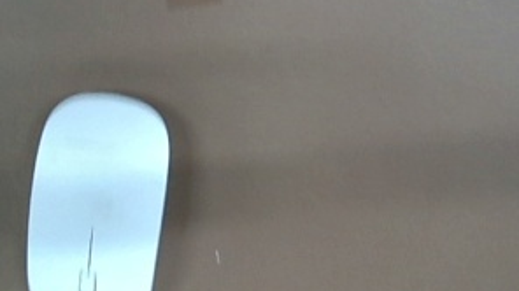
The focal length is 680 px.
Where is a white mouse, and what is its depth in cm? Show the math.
Pixel: (102, 163)
Endpoints: (29, 202), (162, 219)
Size in the image = sqrt((162 - 29)^2 + (219 - 202)^2) = 134 px
Real size ≈ 5.9 cm
Depth = focal length * real size / size in the image = 680 * 5.9 / 134 = 29.9 cm
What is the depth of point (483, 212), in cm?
32.6
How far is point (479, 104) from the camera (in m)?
0.314
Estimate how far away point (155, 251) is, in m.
0.307
